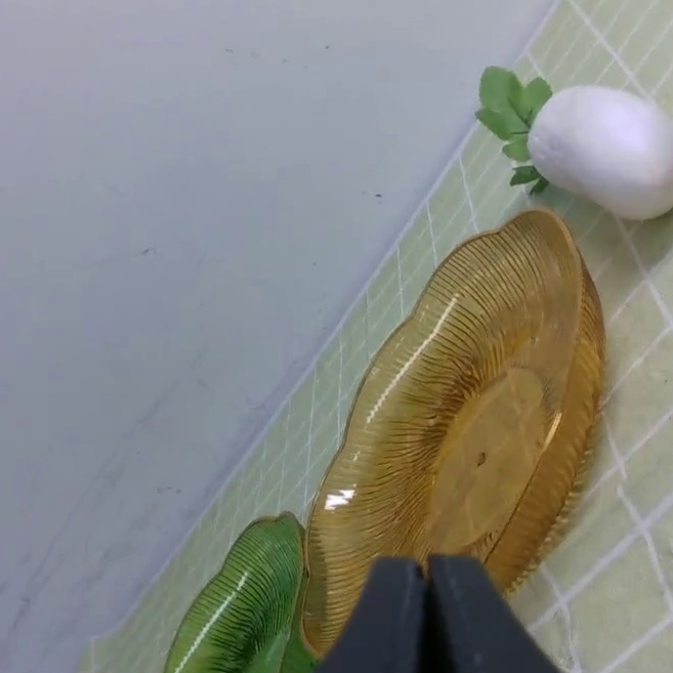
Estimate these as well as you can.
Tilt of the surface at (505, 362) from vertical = 85 degrees
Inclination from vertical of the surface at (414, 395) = 34 degrees
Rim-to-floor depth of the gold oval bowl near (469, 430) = 4 centimetres
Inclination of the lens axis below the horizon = 15 degrees
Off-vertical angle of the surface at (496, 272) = 36 degrees
